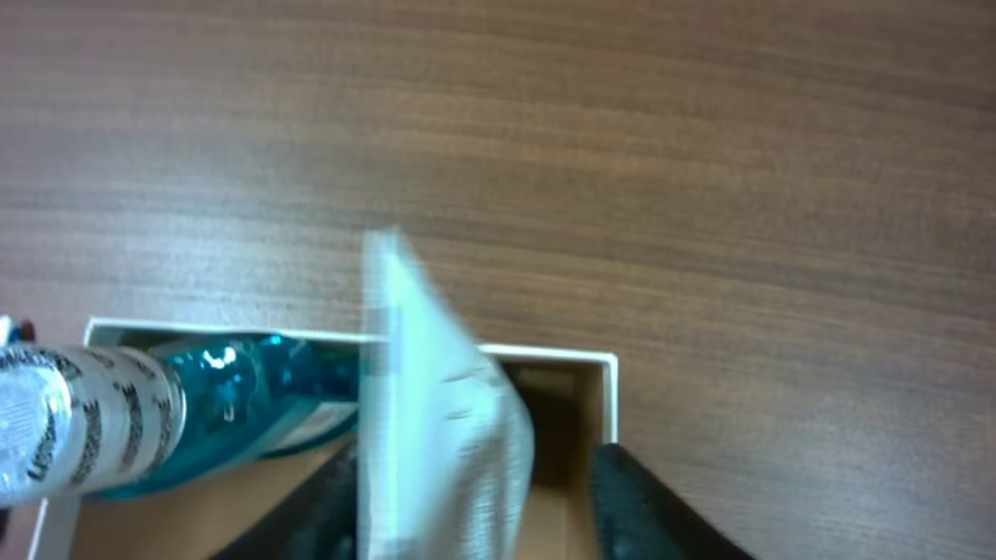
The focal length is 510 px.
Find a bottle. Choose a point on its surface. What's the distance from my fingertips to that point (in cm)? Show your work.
Where the fingertips would meet: at (492, 464), depth: about 9.5 cm
Bottle: at (129, 420), depth: about 10.9 cm
Ahead = object depth - fingertip depth = 10.9 - 9.5 = 1.4 cm
Right of the fingertips: about -7.9 cm
Down from the fingertips: about -0.4 cm
Straight-line distance = sqrt(ahead^2 + right^2 + down^2) = sqrt(1.4^2 + (-7.9)^2 + (-0.4)^2) = 8.0 cm
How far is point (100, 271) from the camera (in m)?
0.289
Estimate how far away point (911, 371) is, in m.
0.262
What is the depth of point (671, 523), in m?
0.062
